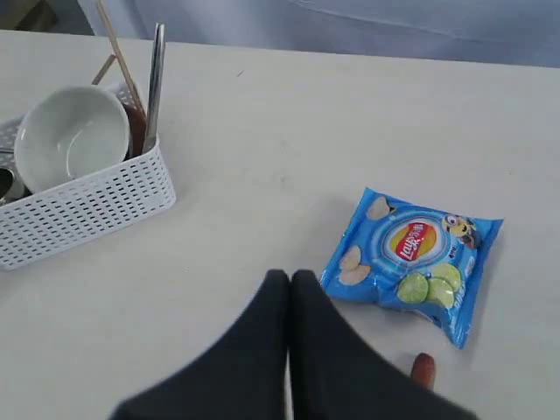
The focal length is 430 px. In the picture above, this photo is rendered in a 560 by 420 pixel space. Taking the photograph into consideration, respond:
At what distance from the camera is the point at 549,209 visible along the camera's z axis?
1.387 feet

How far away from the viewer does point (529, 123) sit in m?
0.504

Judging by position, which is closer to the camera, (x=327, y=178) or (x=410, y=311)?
(x=410, y=311)

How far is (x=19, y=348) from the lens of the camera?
0.396 metres

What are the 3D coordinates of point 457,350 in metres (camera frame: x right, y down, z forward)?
(0.141, 0.125, 0.345)

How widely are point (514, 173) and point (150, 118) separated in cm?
37.6

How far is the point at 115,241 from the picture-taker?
0.467 metres

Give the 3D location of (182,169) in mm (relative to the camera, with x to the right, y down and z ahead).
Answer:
(-119, -29, 530)

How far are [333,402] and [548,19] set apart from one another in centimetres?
94.4

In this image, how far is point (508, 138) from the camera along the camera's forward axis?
493 millimetres

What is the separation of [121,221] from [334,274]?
0.241 metres

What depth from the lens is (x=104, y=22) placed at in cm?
49.1

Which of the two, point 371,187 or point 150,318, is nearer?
point 150,318

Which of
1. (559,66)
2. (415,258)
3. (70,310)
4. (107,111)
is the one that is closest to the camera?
(415,258)

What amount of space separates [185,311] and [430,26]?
75.4 centimetres

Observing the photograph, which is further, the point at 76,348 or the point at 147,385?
the point at 76,348

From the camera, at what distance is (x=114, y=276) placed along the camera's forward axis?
1.432 feet

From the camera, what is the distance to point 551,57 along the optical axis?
2.765 feet

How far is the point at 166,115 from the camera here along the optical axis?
607 millimetres

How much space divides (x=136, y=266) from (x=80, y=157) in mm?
140

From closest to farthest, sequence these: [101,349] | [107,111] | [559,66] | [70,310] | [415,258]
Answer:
[415,258] → [101,349] → [70,310] → [107,111] → [559,66]

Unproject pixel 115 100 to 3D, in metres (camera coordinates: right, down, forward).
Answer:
(-0.168, -0.095, 0.445)

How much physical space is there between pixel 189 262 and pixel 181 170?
138 millimetres
